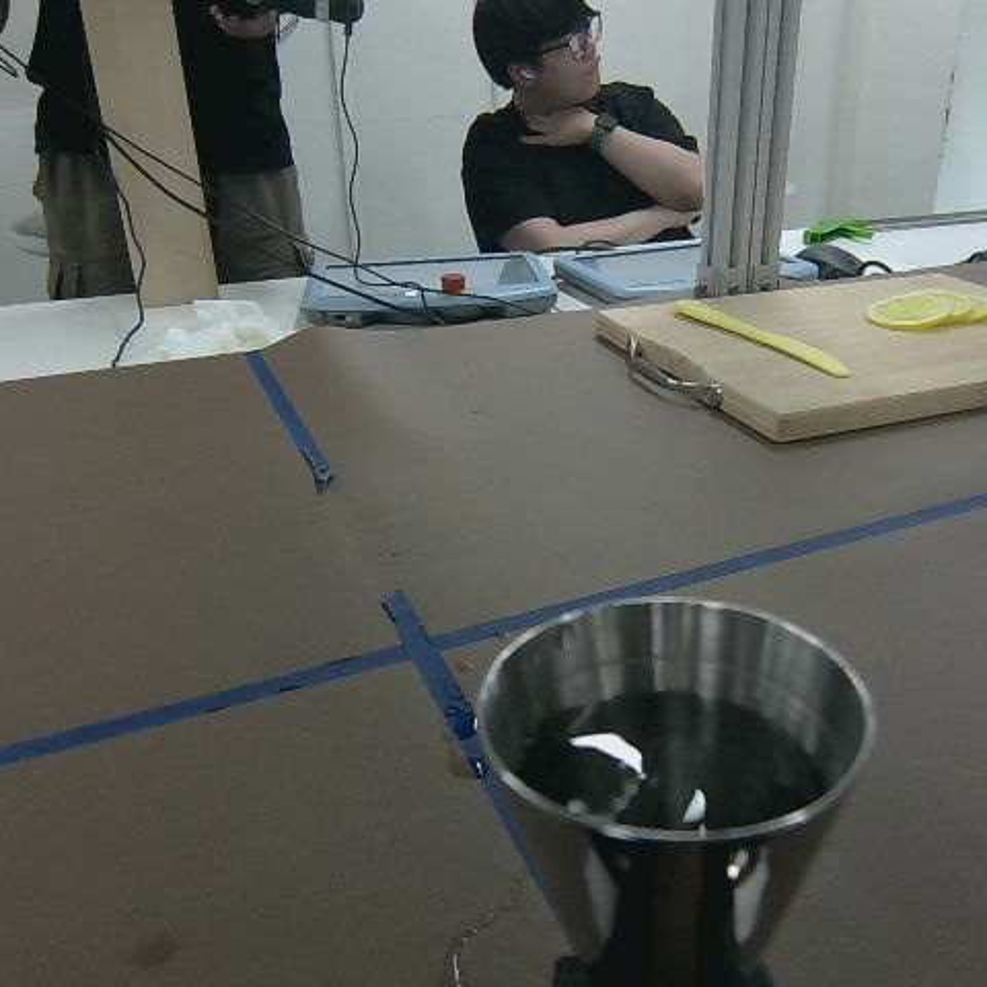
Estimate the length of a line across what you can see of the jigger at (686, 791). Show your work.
Physical size ≈ 6.1 cm
Opposite edges: (504, 791), (848, 791)
Apparent size = 848 - 504 = 344 px
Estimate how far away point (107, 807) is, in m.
0.276
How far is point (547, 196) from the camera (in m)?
1.797
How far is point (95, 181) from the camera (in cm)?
142.3
